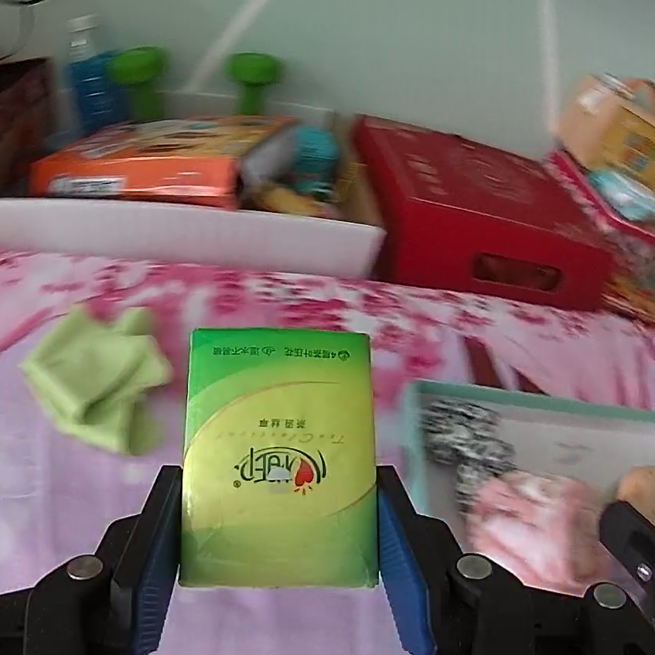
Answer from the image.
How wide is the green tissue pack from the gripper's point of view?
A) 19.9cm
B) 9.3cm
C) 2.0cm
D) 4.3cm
D
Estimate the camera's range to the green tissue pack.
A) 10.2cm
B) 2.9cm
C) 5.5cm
A
